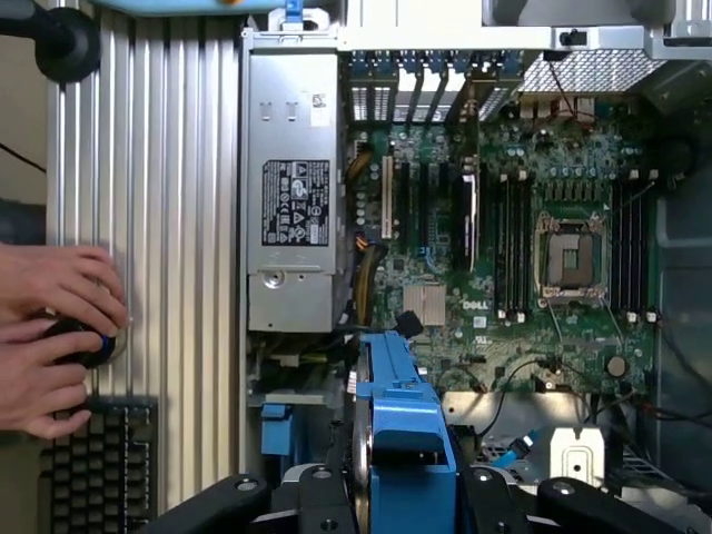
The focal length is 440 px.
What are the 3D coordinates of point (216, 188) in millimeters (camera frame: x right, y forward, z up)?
(-160, 504, 97)

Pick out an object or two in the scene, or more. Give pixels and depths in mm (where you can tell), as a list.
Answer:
- motherboard (534,256): 467 mm
- keyboard (100,467): 471 mm
- disk (406,412)

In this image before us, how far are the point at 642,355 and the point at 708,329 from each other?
0.276 feet

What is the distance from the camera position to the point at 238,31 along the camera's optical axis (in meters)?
0.50

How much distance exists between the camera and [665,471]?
17.34 inches

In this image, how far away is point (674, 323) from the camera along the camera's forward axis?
0.44 meters

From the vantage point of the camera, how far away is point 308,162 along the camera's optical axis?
1.075 ft

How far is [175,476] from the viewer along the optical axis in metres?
0.51

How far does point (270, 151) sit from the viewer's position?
1.077 feet

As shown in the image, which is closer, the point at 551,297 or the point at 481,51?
the point at 481,51

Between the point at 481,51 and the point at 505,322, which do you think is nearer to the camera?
the point at 481,51

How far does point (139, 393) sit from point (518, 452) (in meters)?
0.41

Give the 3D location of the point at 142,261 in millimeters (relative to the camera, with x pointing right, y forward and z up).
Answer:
(-247, 507, 12)

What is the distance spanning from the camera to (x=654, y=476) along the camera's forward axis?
1.359ft

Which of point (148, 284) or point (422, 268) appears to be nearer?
point (422, 268)

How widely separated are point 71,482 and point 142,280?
233 mm

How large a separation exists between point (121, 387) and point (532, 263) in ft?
1.60

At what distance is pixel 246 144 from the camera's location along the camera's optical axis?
328 millimetres
